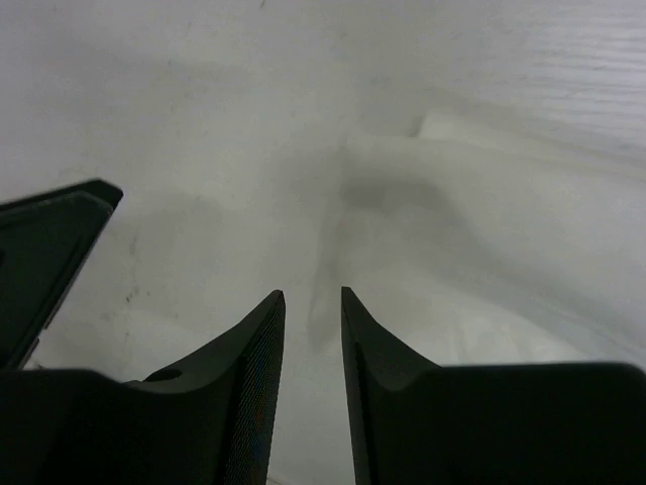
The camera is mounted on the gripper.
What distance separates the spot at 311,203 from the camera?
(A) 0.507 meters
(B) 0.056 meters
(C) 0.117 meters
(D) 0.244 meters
D
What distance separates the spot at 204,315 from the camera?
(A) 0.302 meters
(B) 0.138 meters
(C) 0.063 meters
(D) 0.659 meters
A
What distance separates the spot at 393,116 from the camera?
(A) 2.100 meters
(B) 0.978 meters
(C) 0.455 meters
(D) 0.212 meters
D
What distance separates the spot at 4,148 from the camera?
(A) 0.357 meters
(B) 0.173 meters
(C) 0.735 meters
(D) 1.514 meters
A
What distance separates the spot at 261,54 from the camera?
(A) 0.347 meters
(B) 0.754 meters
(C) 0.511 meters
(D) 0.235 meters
D
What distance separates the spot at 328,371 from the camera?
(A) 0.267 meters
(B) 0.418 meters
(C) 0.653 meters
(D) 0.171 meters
A
